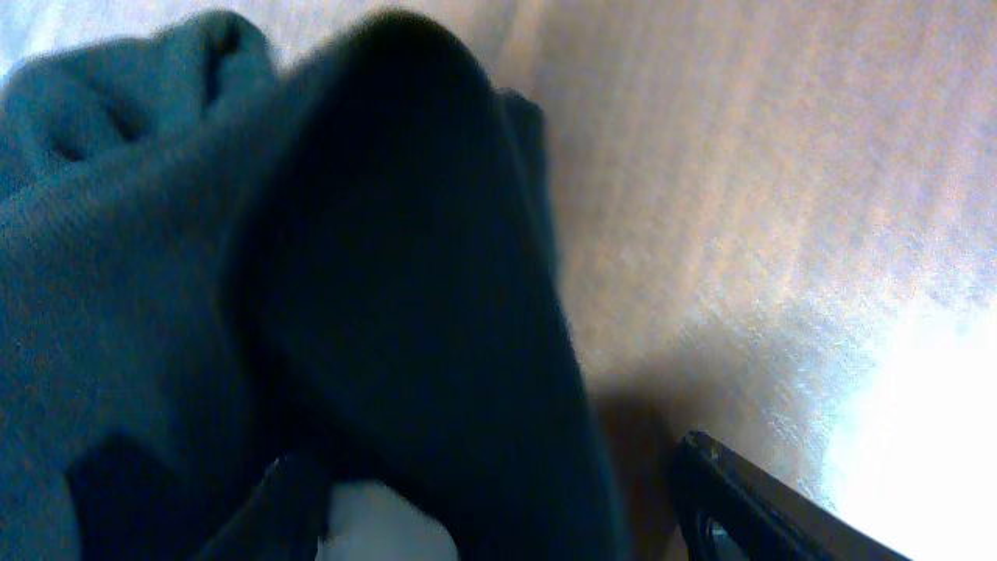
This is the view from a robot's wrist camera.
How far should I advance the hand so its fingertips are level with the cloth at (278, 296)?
1.7 centimetres
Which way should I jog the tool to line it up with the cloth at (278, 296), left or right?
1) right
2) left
2
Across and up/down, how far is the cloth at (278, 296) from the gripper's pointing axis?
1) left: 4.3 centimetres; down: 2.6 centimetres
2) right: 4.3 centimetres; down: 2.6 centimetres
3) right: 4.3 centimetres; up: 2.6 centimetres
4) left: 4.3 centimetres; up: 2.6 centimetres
4
